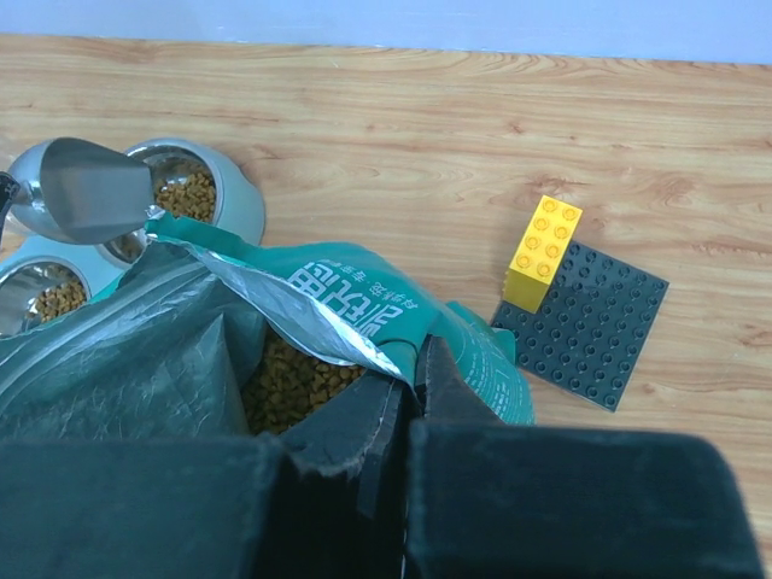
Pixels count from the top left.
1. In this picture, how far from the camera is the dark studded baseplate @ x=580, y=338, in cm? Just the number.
46.0
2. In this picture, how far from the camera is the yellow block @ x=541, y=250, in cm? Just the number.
38.0
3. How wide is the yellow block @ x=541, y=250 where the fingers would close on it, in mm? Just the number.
32
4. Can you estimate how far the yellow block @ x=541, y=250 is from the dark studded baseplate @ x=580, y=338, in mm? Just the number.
120
